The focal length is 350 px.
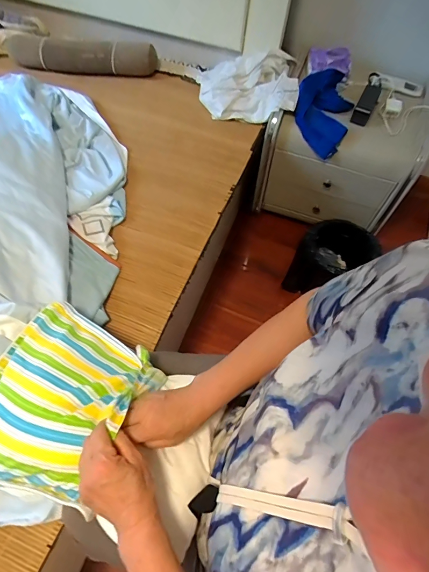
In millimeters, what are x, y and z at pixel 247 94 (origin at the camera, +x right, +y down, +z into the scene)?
(108, -634, 1169)

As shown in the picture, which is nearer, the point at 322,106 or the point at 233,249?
the point at 322,106

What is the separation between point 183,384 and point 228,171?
68.7 centimetres

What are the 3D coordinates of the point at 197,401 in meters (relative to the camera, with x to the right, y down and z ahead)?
(-0.023, 0.155, 0.473)

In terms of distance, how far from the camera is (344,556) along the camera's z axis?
0.24 m

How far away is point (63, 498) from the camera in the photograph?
45.0 cm

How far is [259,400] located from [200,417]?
136 millimetres

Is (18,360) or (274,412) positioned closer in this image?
(274,412)

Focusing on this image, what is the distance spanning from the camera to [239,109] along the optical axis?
3.921 ft

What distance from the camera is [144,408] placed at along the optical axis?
468 mm

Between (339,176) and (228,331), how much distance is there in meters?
0.64

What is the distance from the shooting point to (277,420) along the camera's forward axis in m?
0.33

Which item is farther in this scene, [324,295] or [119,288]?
[119,288]

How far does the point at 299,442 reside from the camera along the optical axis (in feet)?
1.02

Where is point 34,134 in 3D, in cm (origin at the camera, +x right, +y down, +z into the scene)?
(-48.4, -40.9, 94.7)

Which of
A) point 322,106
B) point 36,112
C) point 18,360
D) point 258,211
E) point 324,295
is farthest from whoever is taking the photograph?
point 258,211

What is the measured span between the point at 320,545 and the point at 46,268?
2.321 ft

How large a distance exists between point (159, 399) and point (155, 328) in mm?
329

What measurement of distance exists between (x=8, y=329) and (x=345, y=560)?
0.63 metres

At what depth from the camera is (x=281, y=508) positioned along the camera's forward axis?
0.29 meters

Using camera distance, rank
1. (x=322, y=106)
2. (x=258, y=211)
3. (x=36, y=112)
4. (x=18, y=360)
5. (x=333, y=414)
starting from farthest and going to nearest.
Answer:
1. (x=258, y=211)
2. (x=322, y=106)
3. (x=36, y=112)
4. (x=18, y=360)
5. (x=333, y=414)

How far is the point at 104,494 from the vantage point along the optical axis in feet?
1.27

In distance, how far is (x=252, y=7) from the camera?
1.04 meters
